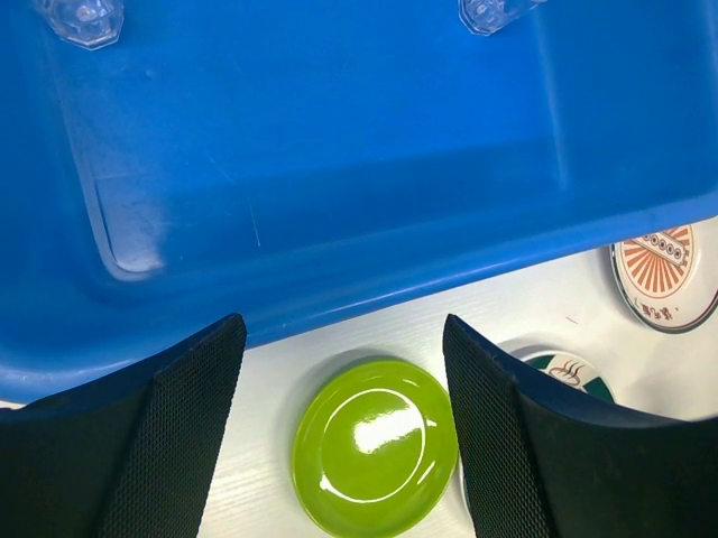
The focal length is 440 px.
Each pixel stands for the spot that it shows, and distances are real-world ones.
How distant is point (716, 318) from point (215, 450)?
641 millimetres

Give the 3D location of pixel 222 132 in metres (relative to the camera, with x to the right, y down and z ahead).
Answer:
(-0.103, -0.106, 0.332)

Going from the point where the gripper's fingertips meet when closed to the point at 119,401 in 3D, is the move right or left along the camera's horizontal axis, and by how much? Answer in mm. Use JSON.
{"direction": "left", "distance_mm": 35}

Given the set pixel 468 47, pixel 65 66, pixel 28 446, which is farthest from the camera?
pixel 468 47

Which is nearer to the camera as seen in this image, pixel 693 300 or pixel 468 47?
pixel 468 47

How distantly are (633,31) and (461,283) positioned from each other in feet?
1.041

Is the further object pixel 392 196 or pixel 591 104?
pixel 591 104

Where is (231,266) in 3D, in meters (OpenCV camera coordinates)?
(-0.097, -0.005, 0.334)

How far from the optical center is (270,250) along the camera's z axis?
1.131 ft

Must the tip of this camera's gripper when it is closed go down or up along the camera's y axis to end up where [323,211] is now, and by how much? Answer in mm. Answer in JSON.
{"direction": "up", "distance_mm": 67}

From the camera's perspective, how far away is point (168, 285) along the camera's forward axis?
31.7 cm

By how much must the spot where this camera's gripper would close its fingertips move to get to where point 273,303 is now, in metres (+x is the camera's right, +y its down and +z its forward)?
(-0.035, -0.002, 0.059)

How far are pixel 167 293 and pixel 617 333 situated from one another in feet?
1.492

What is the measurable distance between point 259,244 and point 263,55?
14.9 centimetres

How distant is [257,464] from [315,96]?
29.7 cm

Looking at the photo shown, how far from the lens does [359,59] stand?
0.372 meters

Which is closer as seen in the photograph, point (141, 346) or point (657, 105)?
point (141, 346)

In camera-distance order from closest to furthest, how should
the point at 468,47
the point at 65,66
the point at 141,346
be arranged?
1. the point at 141,346
2. the point at 65,66
3. the point at 468,47

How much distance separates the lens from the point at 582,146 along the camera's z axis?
0.444 meters

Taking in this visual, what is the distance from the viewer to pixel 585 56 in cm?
42.3

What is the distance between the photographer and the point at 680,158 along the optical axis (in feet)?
1.204

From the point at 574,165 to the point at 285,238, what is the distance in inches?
12.15

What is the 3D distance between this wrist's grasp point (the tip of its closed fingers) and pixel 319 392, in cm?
21.1

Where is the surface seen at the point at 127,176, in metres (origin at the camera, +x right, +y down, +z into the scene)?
(-0.163, -0.068, 0.308)

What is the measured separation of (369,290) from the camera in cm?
22.1

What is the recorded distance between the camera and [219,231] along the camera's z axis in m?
0.331

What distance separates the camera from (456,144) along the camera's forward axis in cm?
40.7
